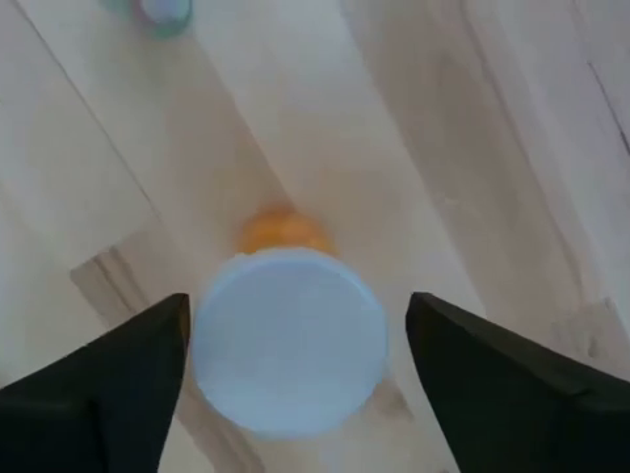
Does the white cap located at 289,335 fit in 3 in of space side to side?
Yes
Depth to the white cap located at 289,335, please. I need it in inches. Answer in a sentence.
The white cap located at 289,335 has a depth from the camera of 3.6 in.
